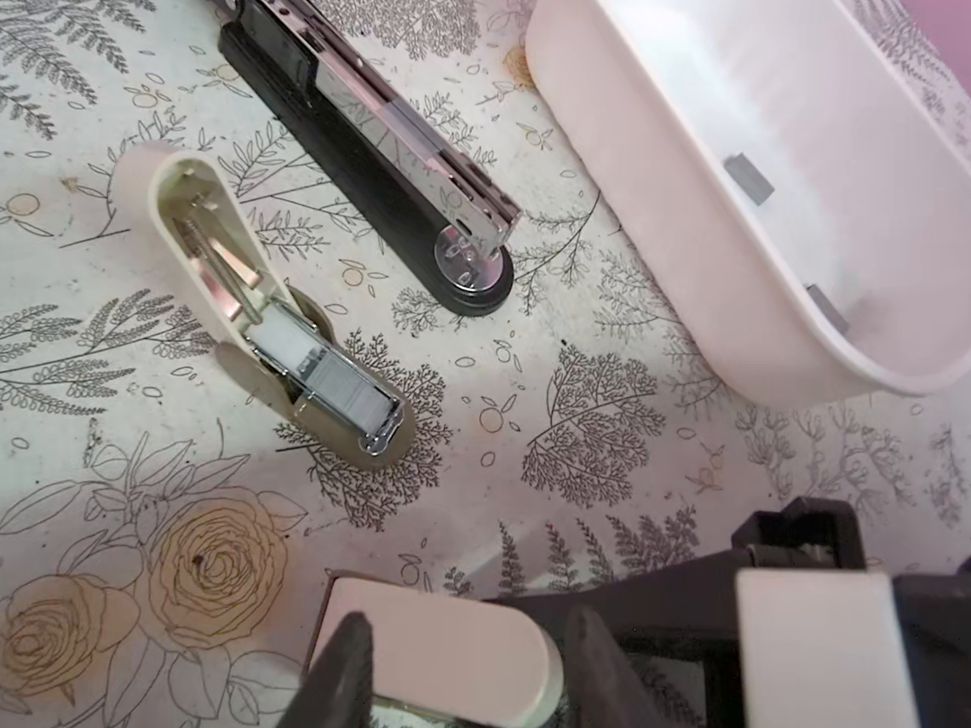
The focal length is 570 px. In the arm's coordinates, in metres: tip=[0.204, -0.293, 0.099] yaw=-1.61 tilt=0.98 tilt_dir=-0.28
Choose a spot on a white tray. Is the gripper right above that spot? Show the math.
White tray: pixel (698, 53)
Going straight down, the gripper lands at: (398, 640)
Gap right in the picture ≈ 0.177 m
Gap up in the picture ≈ 0.292 m
Picture right, in the arm's axes = (cos(yaw), sin(yaw)) = (cos(-1.61), sin(-1.61)) = (-0.039, -0.999)
Picture up, in the arm's axes = (-sin(yaw), cos(yaw)) = (0.999, -0.039)
Move = gap right × picture right + gap up × picture up = 0.177 × (-0.039, -0.999) + 0.292 × (0.999, -0.039) = (0.285, -0.188) m
Target = tip + move = (0.204, -0.293) + (0.285, -0.188) = (0.489, -0.481) m
Length of the move = √(0.285² + (-0.188)²) = 0.341 m
Lined up (within 0.02 m)? 0.341 ≥ 0.02, so no
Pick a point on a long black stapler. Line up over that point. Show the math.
Long black stapler: pixel (437, 198)
Going straight down, the gripper lands at: (398, 640)
Gap right in the picture ≈ 0.010 m
Gap up in the picture ≈ 0.134 m
Picture right, in the arm's axes = (cos(yaw), sin(yaw)) = (cos(-1.61), sin(-1.61)) = (-0.039, -0.999)
Picture up, in the arm's axes = (-sin(yaw), cos(yaw)) = (0.999, -0.039)
Move = gap right × picture right + gap up × picture up = 0.010 × (-0.039, -0.999) + 0.134 × (0.999, -0.039) = (0.133, -0.015) m
Target = tip + move = (0.204, -0.293) + (0.133, -0.015) = (0.337, -0.308) m
Length of the move = √(0.133² + (-0.015)²) = 0.134 m
Already lined up (within 0.02 m)? 0.134 ≥ 0.02, so no
